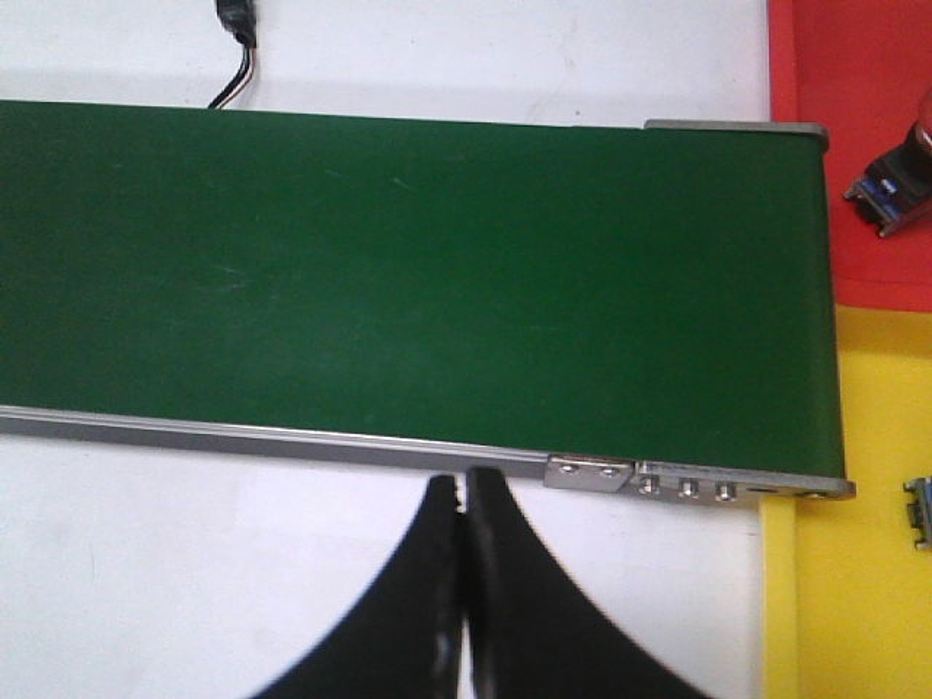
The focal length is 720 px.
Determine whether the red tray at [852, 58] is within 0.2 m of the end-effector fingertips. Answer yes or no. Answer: no
